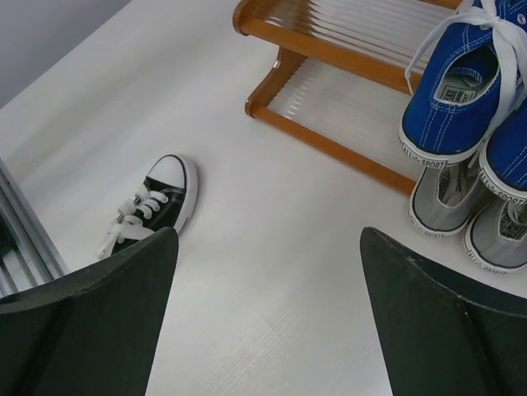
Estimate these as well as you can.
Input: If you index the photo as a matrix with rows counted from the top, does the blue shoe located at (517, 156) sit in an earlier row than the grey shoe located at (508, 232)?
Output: yes
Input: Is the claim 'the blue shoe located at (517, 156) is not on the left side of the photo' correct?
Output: yes
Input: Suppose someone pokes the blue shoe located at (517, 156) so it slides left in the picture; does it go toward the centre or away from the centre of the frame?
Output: toward the centre
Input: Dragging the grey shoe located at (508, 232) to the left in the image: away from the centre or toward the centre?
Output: toward the centre
